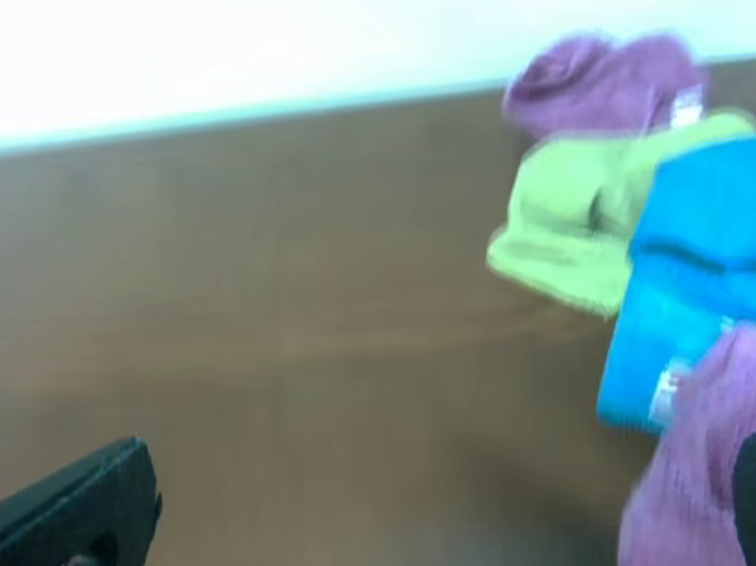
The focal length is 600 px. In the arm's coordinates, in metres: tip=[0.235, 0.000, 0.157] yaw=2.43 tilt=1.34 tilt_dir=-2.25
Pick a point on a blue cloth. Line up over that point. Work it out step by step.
Blue cloth: at (738, 260)
Going straight down, the gripper lands: below the picture
Gap right in the picture ≈ 0.141 m
Gap up in the picture ≈ 0.194 m
Picture right, in the arm's axes = (cos(yaw), sin(yaw)) = (cos(2.43), sin(2.43)) = (-0.757, 0.653)
Picture up, in the arm's axes = (-sin(yaw), cos(yaw)) = (-0.653, -0.757)
Move = gap right * picture right + gap up * picture up = 0.141 * (-0.757, 0.653) + 0.194 * (-0.653, -0.757) = (-0.233, -0.055) m
Goal = tip + move = (0.235, 0.000) + (-0.233, -0.055) = (0.002, -0.055) m
Length of the move = sqrt((-0.233)^2 + (-0.055)^2) = 0.239 m
Lined up to begin with (within 0.02 m)? 0.239 >= 0.02, so no
